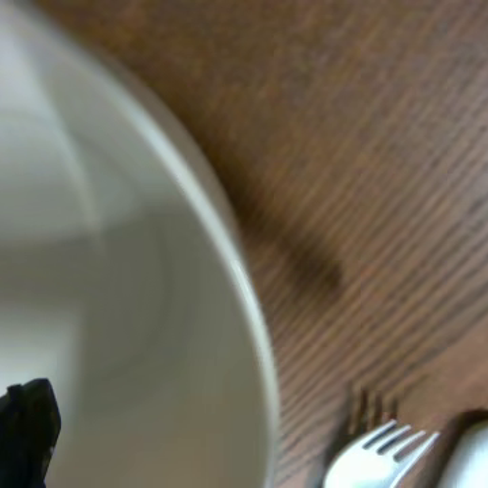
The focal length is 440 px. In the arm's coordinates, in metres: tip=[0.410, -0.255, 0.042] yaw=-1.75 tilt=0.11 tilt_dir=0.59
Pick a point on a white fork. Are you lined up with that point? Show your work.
White fork: at (369, 466)
Spot straight below the gripper: (281, 301)
Offset right in the picture: about 0.032 m
Offset up in the picture: about -0.061 m
Picture right, in the arm's axes = (cos(yaw), sin(yaw)) = (cos(-1.75), sin(-1.75)) = (-0.178, -0.984)
Picture up, in the arm's axes = (-sin(yaw), cos(yaw)) = (0.984, -0.178)
Move = offset right * picture right + offset up * picture up = 0.032 * (-0.178, -0.984) + (-0.061) * (0.984, -0.178) = (-0.066, -0.021) m
New position = tip + move = (0.410, -0.255) + (-0.066, -0.021) = (0.344, -0.276) m
Length of the move = sqrt((-0.066)^2 + (-0.021)^2) = 0.069 m
Lined up (within 0.02 m)? 0.069 >= 0.02, so no
